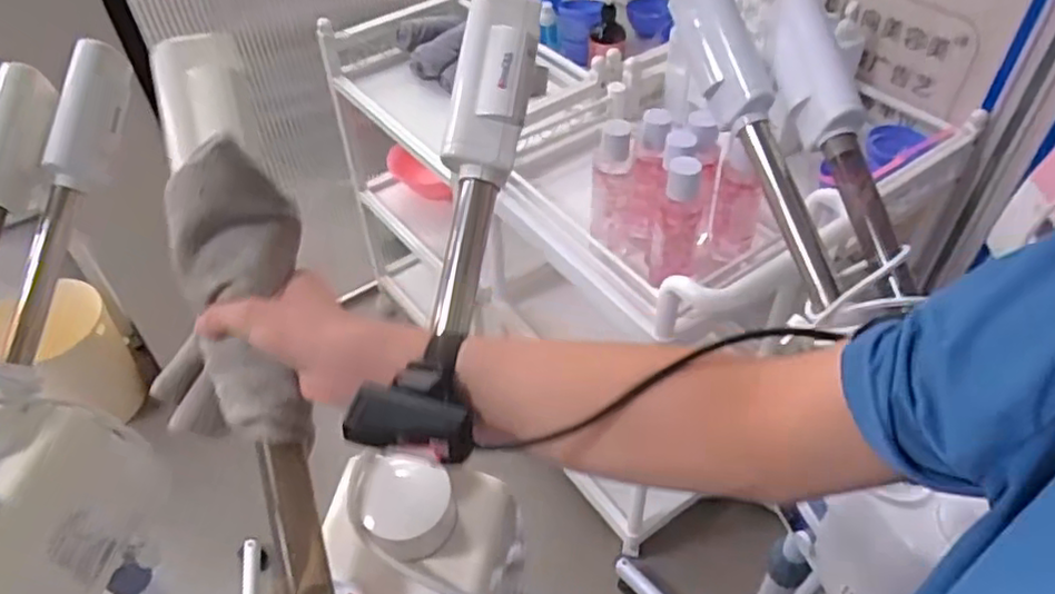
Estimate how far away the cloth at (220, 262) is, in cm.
49.8
